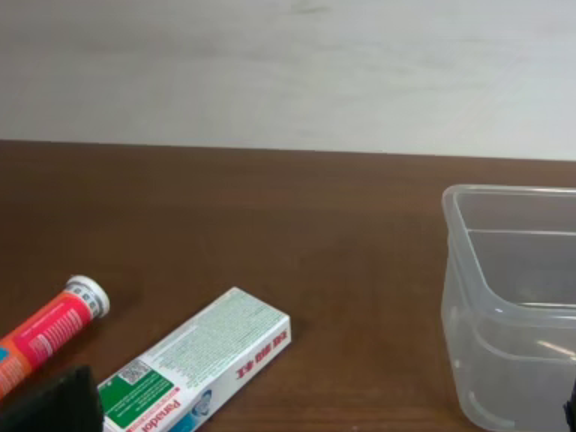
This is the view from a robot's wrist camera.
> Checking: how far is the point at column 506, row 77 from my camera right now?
About 561 mm
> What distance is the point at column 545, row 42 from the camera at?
About 536 mm
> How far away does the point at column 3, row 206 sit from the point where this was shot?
About 528 mm
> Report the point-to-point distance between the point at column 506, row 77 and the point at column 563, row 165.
About 137 mm
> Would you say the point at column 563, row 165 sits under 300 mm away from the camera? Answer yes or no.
No
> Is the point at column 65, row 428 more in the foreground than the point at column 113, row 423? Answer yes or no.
Yes
